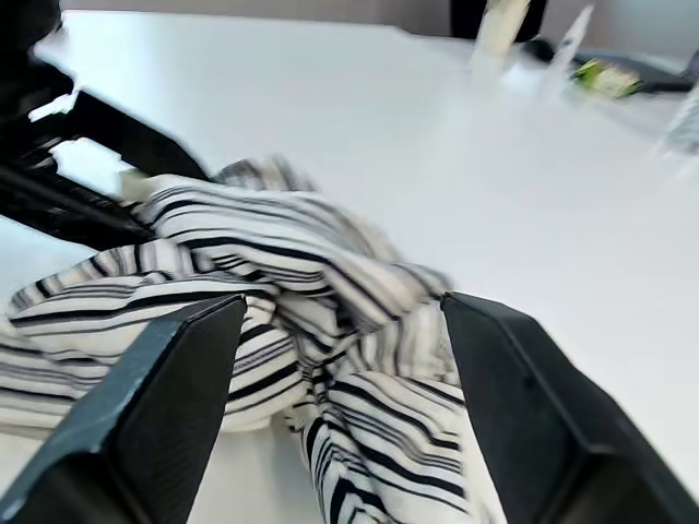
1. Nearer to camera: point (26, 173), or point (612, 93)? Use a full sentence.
In the depth comparison of point (26, 173) and point (612, 93), the closer one is point (26, 173).
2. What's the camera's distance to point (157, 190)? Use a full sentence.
Point (157, 190) is at a depth of 15.2 cm.
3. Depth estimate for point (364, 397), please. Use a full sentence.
Looking through the camera, point (364, 397) is about 13.6 cm away.
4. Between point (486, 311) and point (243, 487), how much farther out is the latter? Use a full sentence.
Subtracting the depth of point (486, 311) from that of point (243, 487) gives 4.2 cm.
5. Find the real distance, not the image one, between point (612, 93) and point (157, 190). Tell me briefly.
Straight-line distance, point (612, 93) to point (157, 190): 79.0 cm.
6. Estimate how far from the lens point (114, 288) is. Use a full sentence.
Looking through the camera, point (114, 288) is about 13.1 cm away.
